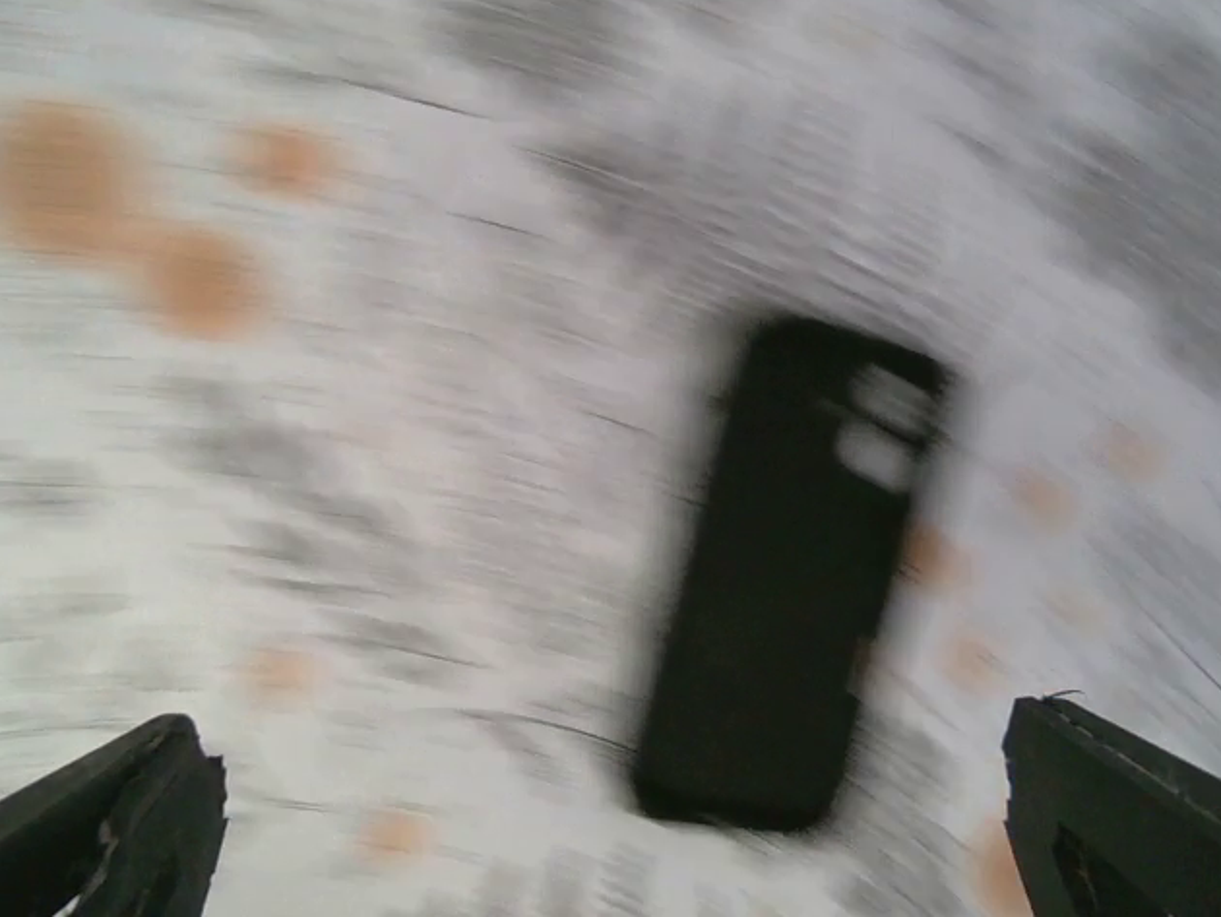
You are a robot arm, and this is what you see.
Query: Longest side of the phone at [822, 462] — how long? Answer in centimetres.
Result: 16 centimetres.
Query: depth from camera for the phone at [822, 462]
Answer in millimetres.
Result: 255 millimetres.
